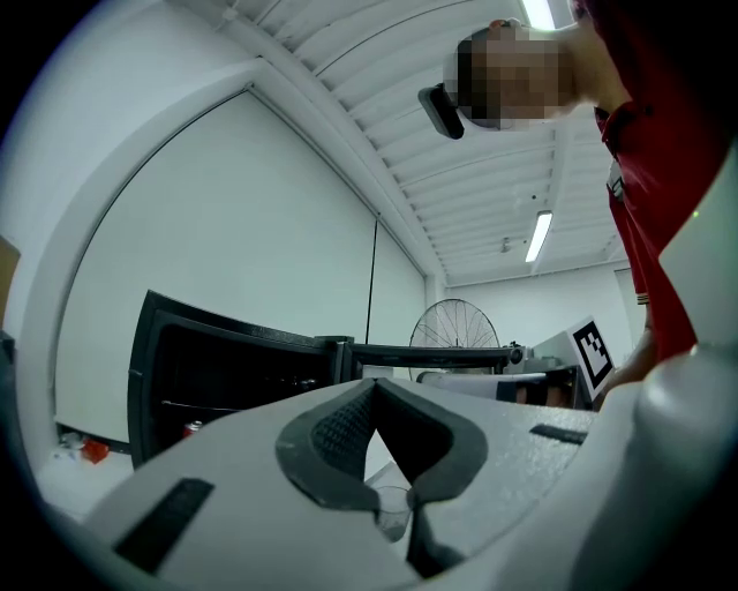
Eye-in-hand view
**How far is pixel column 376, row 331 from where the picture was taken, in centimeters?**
180.3

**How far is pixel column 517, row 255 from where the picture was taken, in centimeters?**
303.7

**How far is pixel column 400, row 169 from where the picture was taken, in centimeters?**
183.8

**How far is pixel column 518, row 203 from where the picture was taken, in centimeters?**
194.7

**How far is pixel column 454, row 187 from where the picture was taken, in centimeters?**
197.7

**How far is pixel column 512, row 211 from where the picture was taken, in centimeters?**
211.4

